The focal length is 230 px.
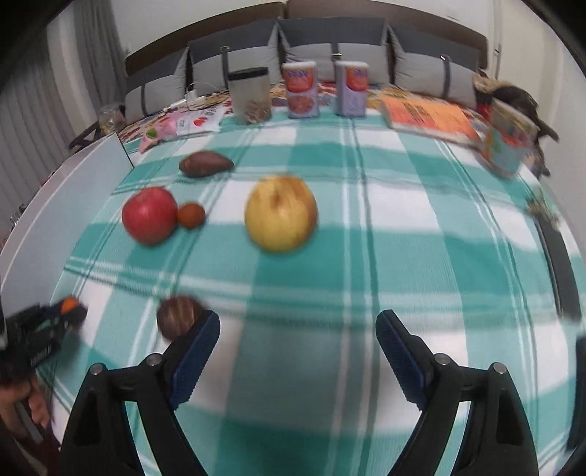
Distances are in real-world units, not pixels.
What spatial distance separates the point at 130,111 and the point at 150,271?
1.601m

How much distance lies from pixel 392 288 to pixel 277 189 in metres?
0.124

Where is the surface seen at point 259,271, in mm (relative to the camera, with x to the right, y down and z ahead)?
(-32, 17, 192)

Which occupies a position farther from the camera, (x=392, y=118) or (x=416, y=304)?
(x=392, y=118)

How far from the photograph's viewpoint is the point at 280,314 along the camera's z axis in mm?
166

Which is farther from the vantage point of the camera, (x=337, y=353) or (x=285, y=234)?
(x=285, y=234)

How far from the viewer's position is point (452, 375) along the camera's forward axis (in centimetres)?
5.6

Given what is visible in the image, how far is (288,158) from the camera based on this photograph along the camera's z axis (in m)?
0.298

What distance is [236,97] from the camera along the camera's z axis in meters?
0.366

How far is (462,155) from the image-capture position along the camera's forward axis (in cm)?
29.2

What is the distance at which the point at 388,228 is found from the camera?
206mm

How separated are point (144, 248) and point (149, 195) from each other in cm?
6.5

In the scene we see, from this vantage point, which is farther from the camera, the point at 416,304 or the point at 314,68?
the point at 314,68

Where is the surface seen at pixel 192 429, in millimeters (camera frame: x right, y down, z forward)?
(-75, 129, 112)

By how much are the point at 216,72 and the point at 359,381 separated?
55.12 inches

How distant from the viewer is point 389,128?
0.346m

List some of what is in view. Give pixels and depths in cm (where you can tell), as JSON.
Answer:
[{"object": "small reddish fruit", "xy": [190, 215], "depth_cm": 21.7}, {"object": "orange book", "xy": [428, 115], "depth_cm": 34.0}, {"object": "clear jar", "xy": [250, 96]}]

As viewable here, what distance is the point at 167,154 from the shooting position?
0.376 metres
